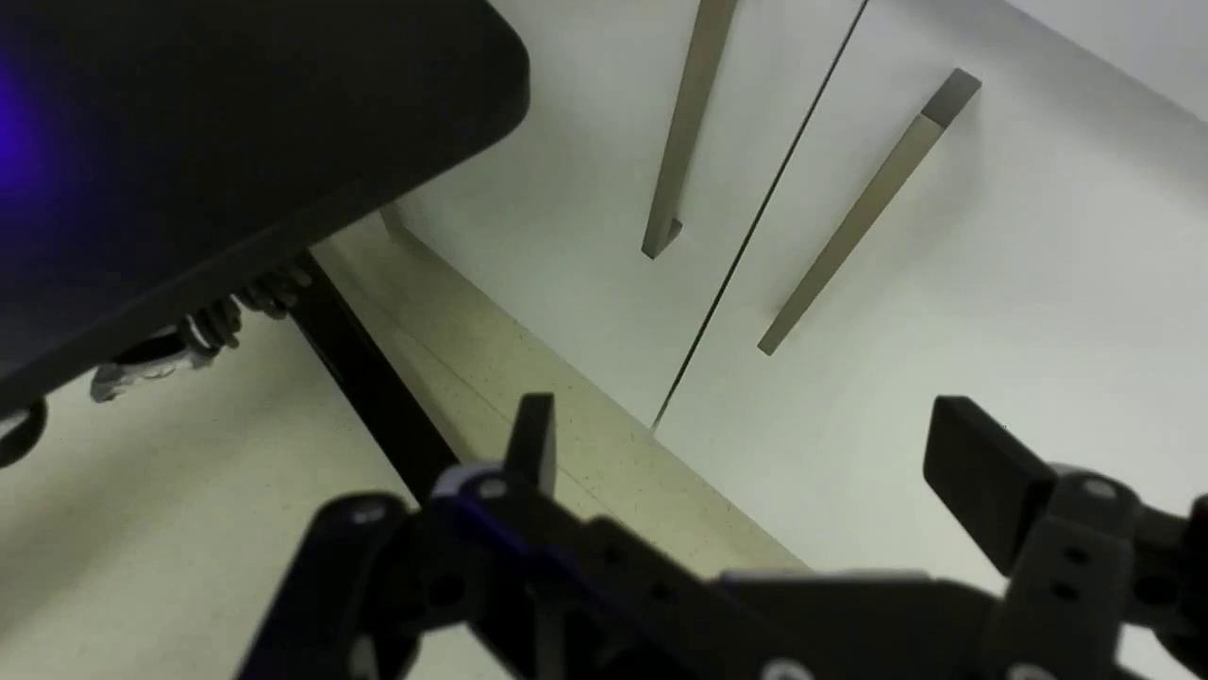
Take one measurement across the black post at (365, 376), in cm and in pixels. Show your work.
Physical size ≈ 8.1 cm
Endpoints: (343, 392), (388, 361)
Size in the image = √((388 - 343)² + (392 - 361)²) = 55 px
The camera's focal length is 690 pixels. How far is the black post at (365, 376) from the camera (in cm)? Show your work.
Distance from the camera = focal length × physical size / size in the image = 690 × 8.1 / 55 = 101.6 cm
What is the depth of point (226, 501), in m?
0.978
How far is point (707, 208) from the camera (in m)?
0.471
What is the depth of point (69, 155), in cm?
20.1
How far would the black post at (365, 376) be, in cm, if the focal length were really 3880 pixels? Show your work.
Distance from the camera = focal length × physical size / size in the image = 3880 × 8.1 / 55 = 571.4 cm
